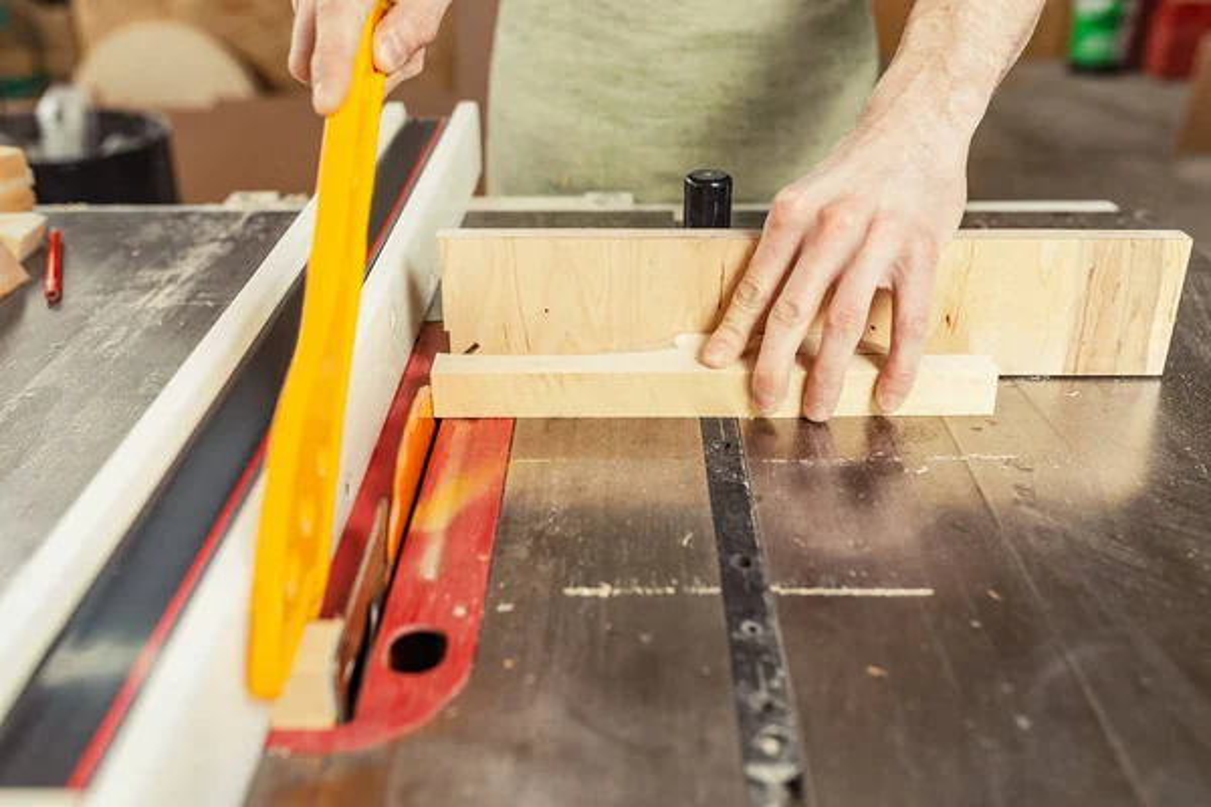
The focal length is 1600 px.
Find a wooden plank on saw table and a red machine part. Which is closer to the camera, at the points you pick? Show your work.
Wooden plank on saw table: at (707, 267), depth ≈ 109.1 cm
Red machine part: at (420, 575), depth ≈ 93.4 cm
Comparison: 93.4 < 109.1
Closer: red machine part
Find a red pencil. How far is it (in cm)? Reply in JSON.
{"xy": [53, 267], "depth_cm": 127.5}
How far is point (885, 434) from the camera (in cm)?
106.6
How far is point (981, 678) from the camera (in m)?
0.864
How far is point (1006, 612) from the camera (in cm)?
90.6
